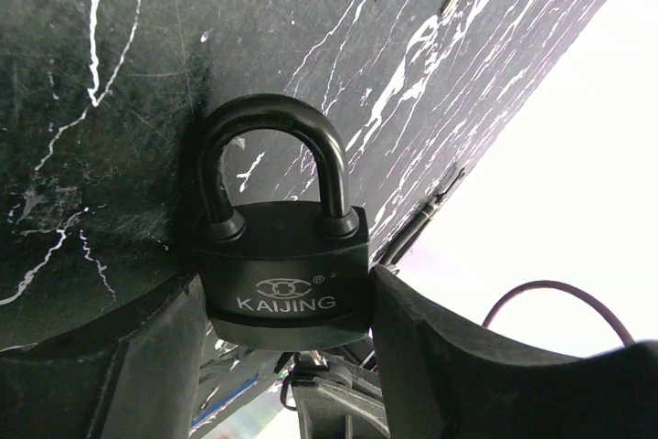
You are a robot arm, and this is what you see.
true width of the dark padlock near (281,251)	50mm
